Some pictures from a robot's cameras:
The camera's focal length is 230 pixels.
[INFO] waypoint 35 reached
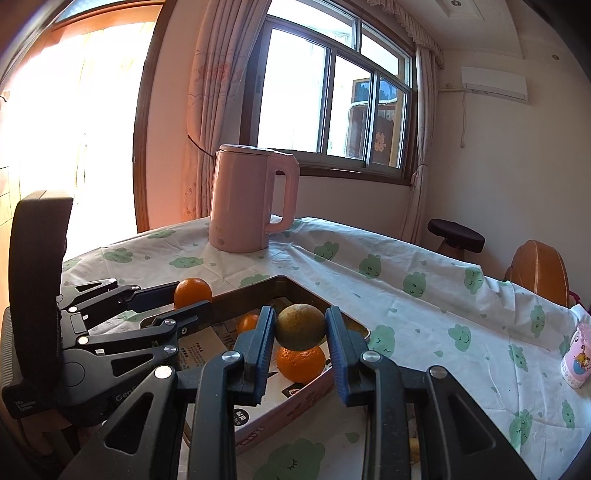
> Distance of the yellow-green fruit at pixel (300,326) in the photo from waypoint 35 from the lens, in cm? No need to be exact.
10 centimeters
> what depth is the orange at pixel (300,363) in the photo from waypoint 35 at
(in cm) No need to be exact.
19 centimeters
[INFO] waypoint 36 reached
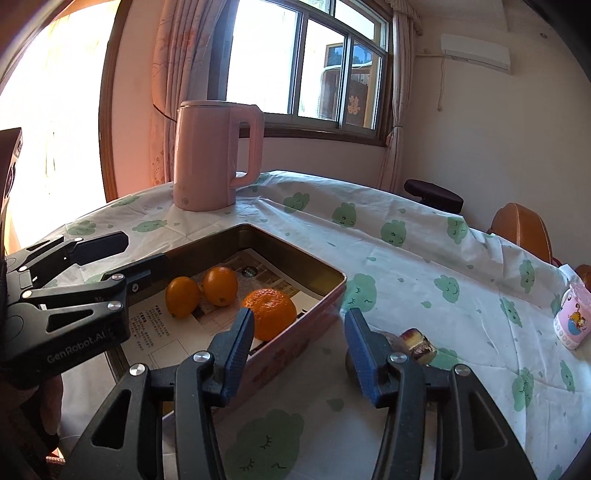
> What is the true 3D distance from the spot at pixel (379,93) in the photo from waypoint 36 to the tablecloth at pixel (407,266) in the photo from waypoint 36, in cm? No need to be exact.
222 centimeters
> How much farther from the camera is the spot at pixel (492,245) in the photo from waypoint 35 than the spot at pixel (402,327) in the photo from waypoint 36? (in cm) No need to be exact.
148 centimeters
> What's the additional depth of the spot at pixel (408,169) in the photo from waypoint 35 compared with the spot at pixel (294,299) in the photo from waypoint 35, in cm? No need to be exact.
172 centimeters
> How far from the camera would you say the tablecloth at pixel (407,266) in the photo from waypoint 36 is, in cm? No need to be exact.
30 centimeters
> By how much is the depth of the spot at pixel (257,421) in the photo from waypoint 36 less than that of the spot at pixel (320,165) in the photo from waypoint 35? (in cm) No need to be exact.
135 centimeters
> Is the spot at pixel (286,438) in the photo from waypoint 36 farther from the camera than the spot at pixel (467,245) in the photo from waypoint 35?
no
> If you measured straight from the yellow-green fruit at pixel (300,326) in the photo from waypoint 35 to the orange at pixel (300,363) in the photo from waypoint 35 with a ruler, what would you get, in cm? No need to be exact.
10 centimeters
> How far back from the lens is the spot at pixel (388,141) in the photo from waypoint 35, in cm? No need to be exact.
188 centimeters
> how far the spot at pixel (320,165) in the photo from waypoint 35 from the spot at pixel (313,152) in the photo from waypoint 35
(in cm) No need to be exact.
11 centimeters
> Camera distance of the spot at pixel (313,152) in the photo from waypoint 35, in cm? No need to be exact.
140 centimeters
